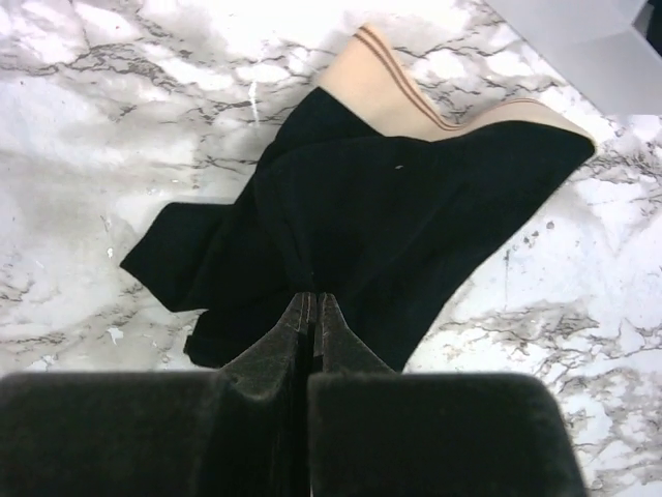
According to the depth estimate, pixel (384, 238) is 193 mm from the camera.
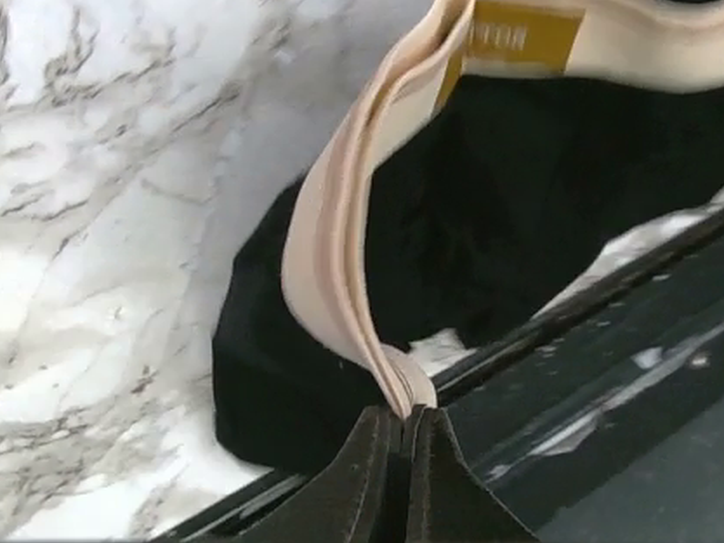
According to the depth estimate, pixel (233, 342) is 315 mm from the camera.
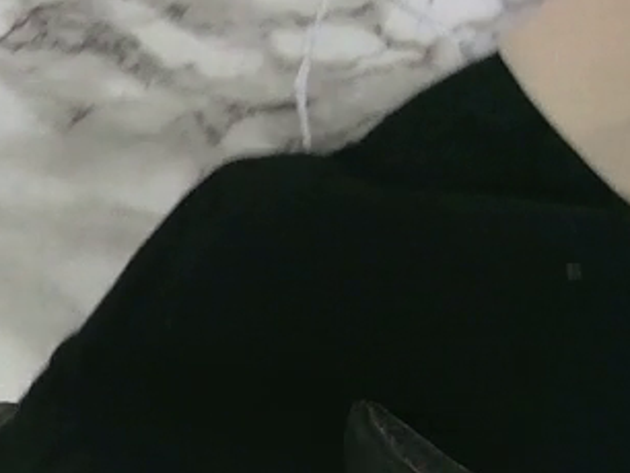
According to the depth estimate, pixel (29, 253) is 214 mm from the camera.
